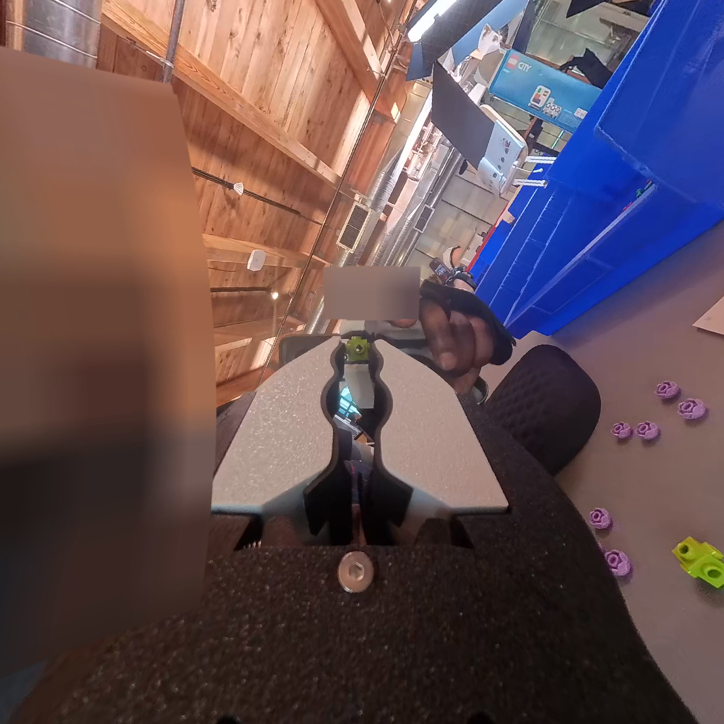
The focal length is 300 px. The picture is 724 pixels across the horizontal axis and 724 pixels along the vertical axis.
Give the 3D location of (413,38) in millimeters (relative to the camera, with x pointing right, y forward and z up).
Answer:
(126, 744, 793)

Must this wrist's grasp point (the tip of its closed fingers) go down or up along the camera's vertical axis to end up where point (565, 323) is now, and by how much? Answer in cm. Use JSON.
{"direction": "up", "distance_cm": 3.4}

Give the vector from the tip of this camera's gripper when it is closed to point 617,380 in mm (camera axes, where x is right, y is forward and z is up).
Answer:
(172, 58, -20)

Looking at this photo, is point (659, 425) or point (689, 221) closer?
point (659, 425)

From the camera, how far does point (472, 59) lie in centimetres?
437.5

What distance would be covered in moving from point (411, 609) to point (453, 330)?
0.554 ft

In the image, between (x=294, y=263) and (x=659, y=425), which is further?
(x=294, y=263)

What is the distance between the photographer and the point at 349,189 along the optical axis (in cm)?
465.3

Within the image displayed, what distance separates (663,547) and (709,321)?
0.119m

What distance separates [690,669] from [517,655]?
10.8 centimetres

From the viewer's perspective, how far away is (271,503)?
64 mm

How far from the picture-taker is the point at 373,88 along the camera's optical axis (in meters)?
4.002

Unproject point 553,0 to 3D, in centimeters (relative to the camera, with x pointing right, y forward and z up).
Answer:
(279.3, 443.3, 526.9)

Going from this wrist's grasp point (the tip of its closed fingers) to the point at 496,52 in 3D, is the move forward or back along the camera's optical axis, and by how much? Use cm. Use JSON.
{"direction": "forward", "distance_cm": 49.6}

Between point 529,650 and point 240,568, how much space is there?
44mm

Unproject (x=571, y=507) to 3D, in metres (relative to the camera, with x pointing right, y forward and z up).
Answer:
(0.044, 0.064, -0.031)

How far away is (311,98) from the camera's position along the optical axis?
11.482 feet

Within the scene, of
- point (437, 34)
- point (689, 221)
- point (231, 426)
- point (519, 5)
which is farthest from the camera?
point (437, 34)

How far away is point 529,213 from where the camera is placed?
445 millimetres

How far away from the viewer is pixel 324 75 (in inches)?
136.67

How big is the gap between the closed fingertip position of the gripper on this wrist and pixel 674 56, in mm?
339

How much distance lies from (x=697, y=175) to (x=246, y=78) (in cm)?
373.4

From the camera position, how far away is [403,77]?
4.325 meters

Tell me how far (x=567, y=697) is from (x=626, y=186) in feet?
1.904

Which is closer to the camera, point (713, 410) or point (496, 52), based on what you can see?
point (713, 410)

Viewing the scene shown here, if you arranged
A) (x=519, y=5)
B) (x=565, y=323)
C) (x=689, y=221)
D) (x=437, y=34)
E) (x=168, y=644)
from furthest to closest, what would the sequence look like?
(x=437, y=34), (x=519, y=5), (x=565, y=323), (x=689, y=221), (x=168, y=644)

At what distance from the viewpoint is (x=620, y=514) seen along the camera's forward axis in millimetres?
144
